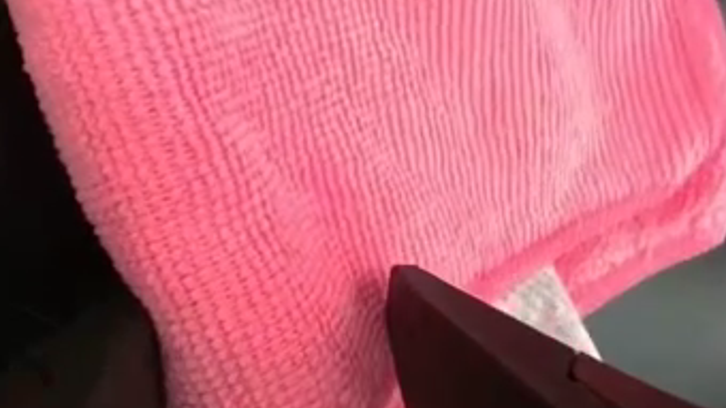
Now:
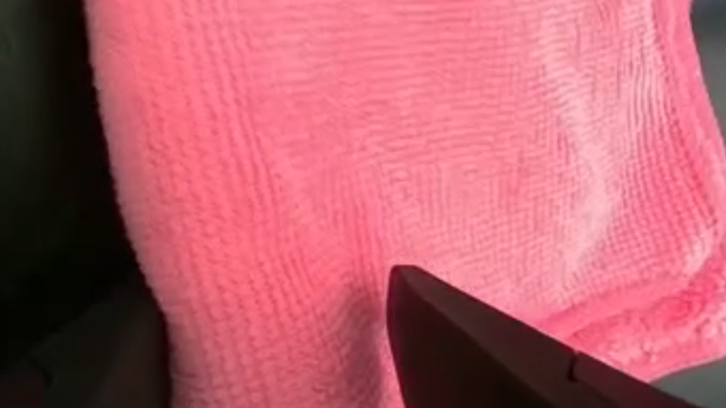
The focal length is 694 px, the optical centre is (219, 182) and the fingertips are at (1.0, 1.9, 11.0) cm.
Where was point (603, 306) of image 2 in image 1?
[594, 224]
